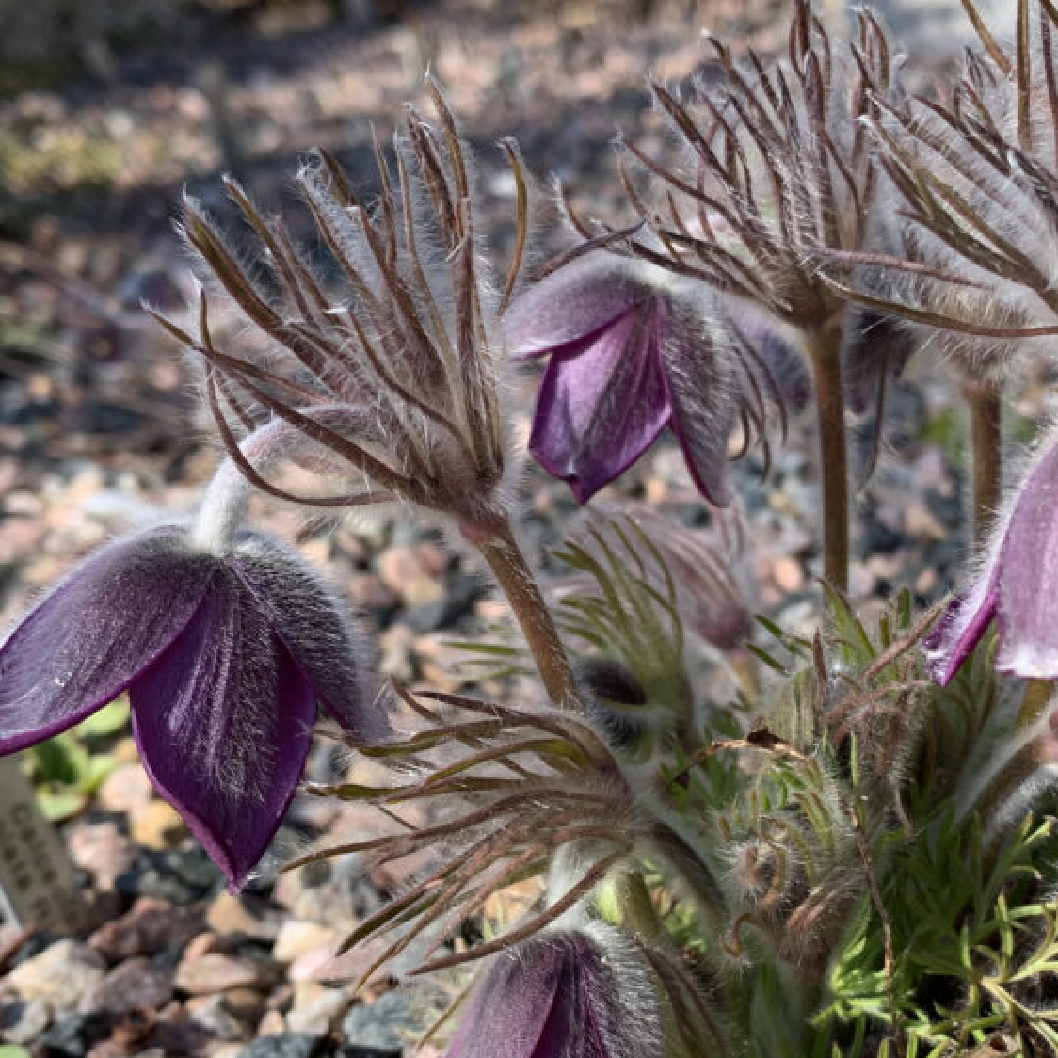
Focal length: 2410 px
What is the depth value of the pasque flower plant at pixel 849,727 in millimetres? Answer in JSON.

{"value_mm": 250}

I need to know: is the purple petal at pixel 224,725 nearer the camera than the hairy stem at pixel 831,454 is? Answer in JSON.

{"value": true}

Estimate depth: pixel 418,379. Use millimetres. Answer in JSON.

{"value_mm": 224}

